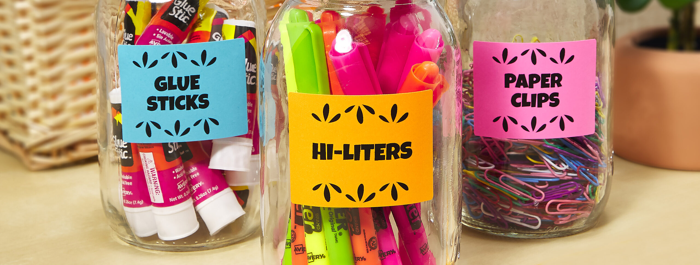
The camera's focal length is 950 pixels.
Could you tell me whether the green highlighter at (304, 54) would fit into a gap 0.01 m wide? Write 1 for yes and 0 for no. 0
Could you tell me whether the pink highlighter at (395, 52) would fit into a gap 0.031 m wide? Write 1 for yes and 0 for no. 1
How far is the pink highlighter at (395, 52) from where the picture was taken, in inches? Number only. 19.0
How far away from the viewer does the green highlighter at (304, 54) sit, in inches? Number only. 18.7
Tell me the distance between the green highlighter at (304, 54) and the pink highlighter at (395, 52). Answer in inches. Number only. 1.8
